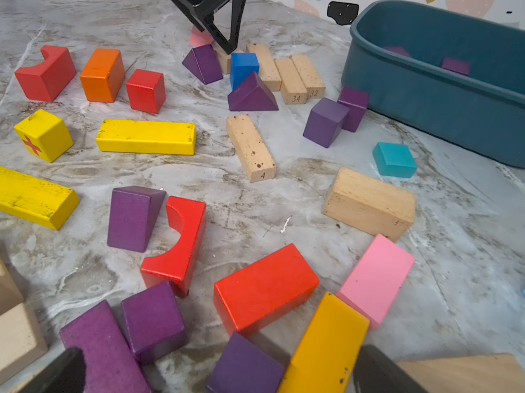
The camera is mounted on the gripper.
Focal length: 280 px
which direction does the purple brick @ (135, 207) need to be dragged to reach the teal storage bin @ (514, 109), right or left? -> Right.
which direction does the purple cube @ (327, 118) need to be dragged to reach the purple brick @ (135, 207), right or left? -> Left.
Toward the purple brick @ (135, 207) in the image: is the teal storage bin @ (514, 109) moved up or down? -> Down.
